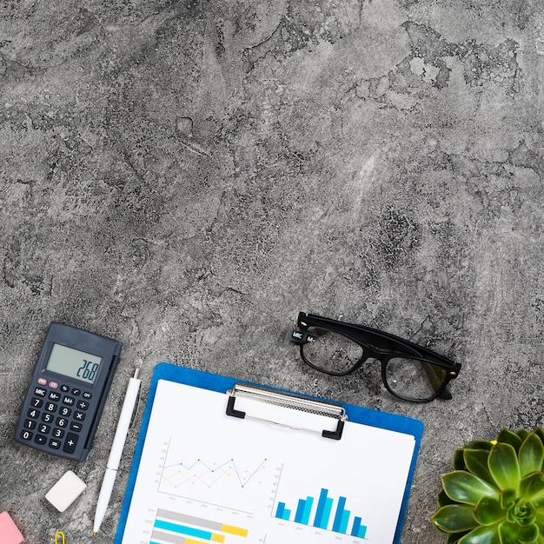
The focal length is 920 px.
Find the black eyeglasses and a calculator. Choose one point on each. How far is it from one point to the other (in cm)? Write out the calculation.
Black eyeglasses: pixel (378, 345), depth: about 76.4 cm
Calculator: pixel (67, 391), depth: about 76.0 cm
Offset across the image: about 26.1 cm
Depth offset = 76.4 - 76.0 = 0.4 cm
Straight-line distance = sqrt(offset across the image^2 + depth offset^2) = sqrt(26.1^2 + 0.4^2) = 26.1 cm
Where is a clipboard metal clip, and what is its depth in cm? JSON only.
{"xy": [288, 404], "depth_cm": 76.4}
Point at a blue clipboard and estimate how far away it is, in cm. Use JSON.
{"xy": [231, 409], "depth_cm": 76.4}
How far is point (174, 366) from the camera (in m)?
0.774
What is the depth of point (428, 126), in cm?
77.4
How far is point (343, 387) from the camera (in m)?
0.774
